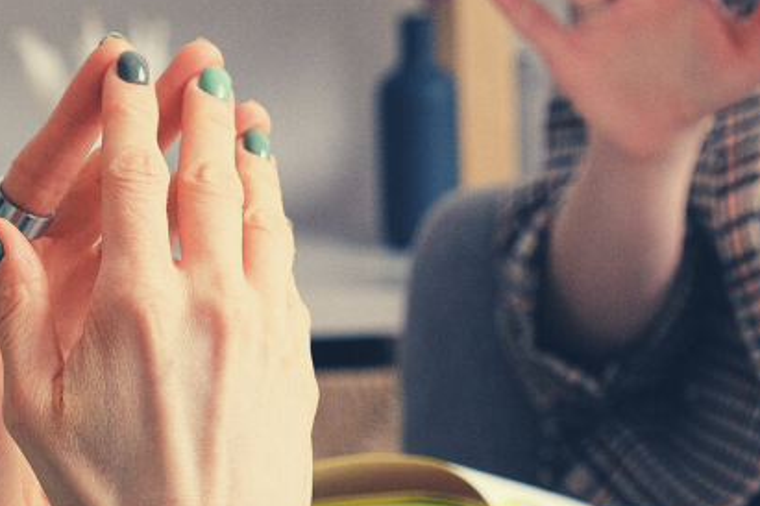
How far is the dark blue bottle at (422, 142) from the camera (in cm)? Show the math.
Opposite edges: (410, 11), (410, 242)
Physical size: about 24.4 cm
Size in the image = 242 - 11 = 231 px
Focal length: about 1620 px
Depth = focal length * physical size / size in the image = 1620 * 24.4 / 231 = 171.1 cm
